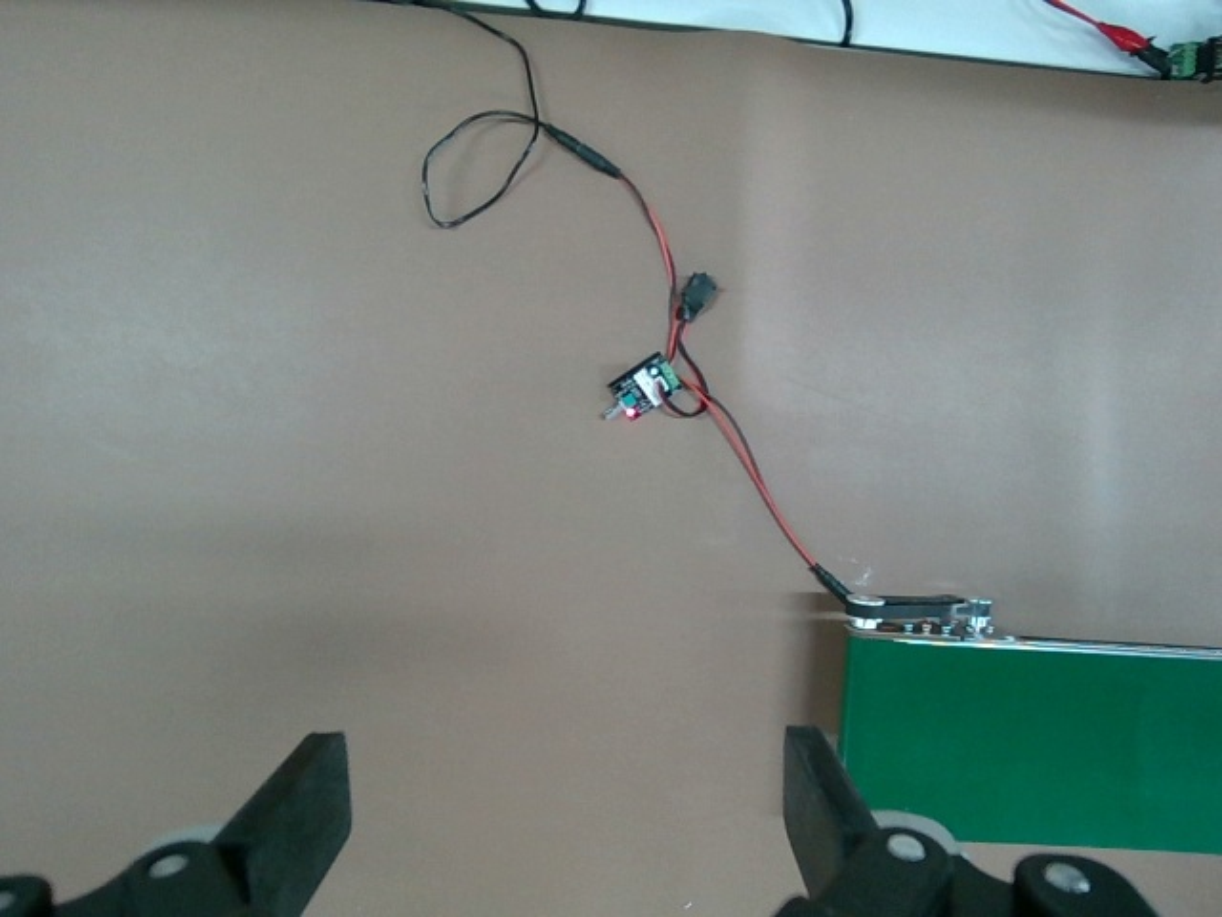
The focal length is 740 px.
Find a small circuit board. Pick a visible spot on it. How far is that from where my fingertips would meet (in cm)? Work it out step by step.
Where the fingertips would meet: pixel (571, 746), depth ≈ 16.4 cm
Small circuit board: pixel (652, 381), depth ≈ 58.4 cm
Forward = object depth − fingertip depth = 58.4 − 16.4 = 42.0 cm
Right of the fingertips ≈ 3.8 cm
Down from the fingertips ≈ -13.0 cm
Straight-line distance = √(forward² + right² + down²) = √(42.0² + 3.8² + (-13.0)²) = 44.1 cm
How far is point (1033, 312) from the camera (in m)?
0.605
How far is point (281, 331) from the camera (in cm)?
58.5
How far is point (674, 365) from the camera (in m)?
0.596
